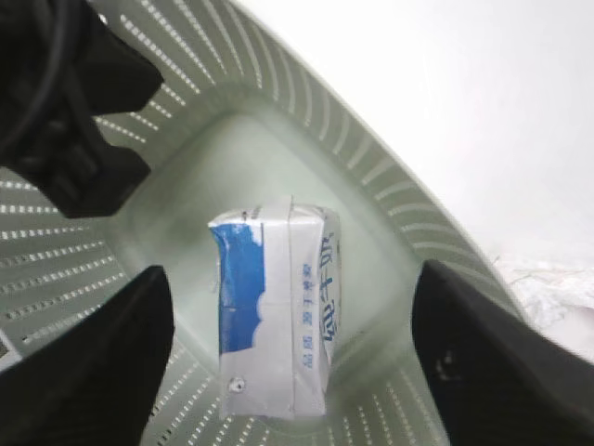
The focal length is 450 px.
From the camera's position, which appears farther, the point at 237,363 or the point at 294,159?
the point at 294,159

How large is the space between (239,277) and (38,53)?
8.5cm

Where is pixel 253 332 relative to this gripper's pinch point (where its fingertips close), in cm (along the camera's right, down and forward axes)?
(-1.4, 1.6, 3.0)

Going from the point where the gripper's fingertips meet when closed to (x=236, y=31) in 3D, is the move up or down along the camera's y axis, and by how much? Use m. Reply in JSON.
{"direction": "up", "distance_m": 0.092}

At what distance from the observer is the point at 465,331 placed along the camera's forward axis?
0.090 meters

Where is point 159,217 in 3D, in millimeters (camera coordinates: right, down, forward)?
(-78, 7, 256)

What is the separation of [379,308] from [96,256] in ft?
0.533

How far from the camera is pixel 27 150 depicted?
0.113 metres

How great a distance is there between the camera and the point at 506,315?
0.092 meters

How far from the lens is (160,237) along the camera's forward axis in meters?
0.257

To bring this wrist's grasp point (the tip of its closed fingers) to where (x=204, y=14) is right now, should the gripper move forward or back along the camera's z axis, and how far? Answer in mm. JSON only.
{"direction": "forward", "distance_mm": 49}

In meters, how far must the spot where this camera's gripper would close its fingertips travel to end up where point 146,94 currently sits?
0.116

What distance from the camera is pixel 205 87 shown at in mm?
220

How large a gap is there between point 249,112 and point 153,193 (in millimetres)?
71

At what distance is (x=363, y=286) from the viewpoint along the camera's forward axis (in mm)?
270

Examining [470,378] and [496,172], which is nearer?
[470,378]

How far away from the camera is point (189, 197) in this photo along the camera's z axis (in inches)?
9.94

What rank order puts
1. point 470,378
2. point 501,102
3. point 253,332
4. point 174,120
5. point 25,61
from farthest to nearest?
point 501,102 → point 174,120 → point 253,332 → point 25,61 → point 470,378

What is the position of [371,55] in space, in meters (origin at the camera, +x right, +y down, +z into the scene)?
(0.046, -0.096, 0.291)

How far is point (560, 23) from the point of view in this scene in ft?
0.930

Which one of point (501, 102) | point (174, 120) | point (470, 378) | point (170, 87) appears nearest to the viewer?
point (470, 378)

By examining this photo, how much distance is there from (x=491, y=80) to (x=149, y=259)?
234 millimetres

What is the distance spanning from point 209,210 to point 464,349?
0.184 metres

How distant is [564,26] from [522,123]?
0.065 m

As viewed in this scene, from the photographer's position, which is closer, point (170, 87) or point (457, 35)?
point (170, 87)

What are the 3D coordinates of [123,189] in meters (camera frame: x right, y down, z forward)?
(-0.048, -0.005, 0.126)

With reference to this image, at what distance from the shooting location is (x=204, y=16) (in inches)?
6.73
